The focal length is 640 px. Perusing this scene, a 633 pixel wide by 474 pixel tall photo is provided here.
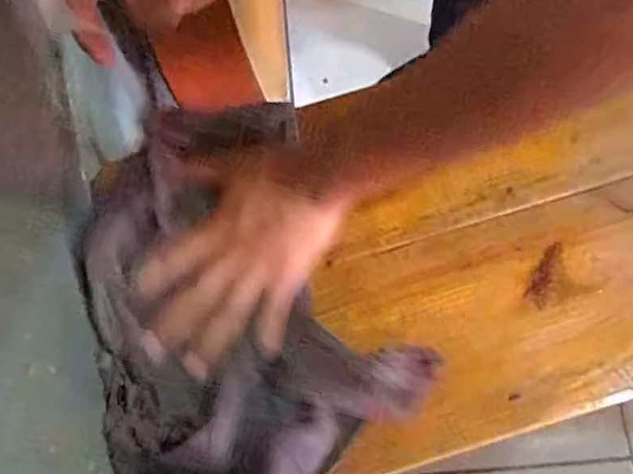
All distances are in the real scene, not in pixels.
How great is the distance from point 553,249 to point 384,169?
14.9 centimetres

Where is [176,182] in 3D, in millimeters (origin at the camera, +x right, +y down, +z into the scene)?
(-110, -42, 496)

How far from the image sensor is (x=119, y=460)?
417mm

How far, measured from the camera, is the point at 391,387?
452mm

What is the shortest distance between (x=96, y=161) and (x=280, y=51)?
490 mm

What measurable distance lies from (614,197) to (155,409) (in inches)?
15.29

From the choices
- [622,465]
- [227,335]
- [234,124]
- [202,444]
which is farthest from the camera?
[622,465]

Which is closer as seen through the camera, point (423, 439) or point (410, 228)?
point (423, 439)

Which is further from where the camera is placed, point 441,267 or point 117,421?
point 441,267

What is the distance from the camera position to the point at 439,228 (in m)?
0.504

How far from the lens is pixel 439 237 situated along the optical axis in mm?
501

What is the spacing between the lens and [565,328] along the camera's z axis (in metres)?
0.470

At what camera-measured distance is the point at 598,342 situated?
1.527 ft

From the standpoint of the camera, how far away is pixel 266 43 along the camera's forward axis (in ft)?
3.265

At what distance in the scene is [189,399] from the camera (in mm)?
453

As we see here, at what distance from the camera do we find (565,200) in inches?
20.12

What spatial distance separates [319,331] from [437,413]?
0.336 feet

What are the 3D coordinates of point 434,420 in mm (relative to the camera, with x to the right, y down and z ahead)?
(83, 130, 445)

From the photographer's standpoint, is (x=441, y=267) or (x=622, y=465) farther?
(x=622, y=465)

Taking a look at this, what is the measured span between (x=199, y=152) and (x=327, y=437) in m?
0.243

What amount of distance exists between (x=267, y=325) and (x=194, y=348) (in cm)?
5.6

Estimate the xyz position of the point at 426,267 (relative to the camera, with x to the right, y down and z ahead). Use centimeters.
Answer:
(8.5, 2.4, 49.3)

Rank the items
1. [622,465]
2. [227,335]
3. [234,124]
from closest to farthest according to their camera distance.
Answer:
1. [227,335]
2. [234,124]
3. [622,465]
